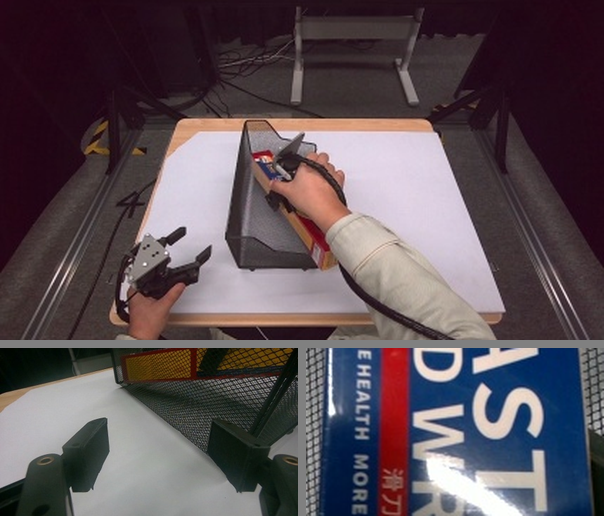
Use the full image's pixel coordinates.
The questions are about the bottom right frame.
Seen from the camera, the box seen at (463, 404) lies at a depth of 0.088 m.
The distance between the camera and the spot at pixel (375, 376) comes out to 0.075 m.
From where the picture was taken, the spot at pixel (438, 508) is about 0.075 m away.
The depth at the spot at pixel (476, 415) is 0.088 m.
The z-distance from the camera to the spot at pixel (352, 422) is 0.066 m.
